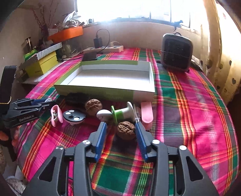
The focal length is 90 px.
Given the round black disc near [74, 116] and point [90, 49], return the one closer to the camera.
round black disc near [74, 116]

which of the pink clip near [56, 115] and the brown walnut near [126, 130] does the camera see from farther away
pink clip

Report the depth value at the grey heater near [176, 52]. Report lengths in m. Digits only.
0.237

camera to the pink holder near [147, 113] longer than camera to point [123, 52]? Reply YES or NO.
NO

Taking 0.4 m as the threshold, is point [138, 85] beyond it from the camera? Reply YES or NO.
NO

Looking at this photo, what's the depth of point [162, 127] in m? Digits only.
0.141

